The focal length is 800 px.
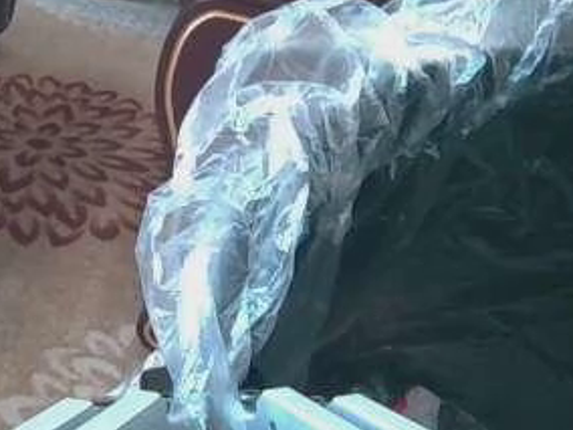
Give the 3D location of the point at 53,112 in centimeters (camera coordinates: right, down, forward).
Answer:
(-41.7, -18.5, 138.7)

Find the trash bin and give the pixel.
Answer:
(551,311)

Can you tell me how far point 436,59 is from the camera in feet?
0.726

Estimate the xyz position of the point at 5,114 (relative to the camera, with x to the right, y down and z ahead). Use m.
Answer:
(-0.491, -0.177, 1.339)

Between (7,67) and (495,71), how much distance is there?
142.3 cm

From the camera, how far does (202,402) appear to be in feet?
0.545

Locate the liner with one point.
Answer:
(313, 148)

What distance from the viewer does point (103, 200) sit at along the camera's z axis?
3.883 feet

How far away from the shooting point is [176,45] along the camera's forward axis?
74.8 cm

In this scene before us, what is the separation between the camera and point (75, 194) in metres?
1.173

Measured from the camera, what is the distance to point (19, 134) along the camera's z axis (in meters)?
1.288

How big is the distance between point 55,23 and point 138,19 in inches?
9.53

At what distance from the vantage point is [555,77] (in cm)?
24.0

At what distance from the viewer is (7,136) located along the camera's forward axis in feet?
4.162
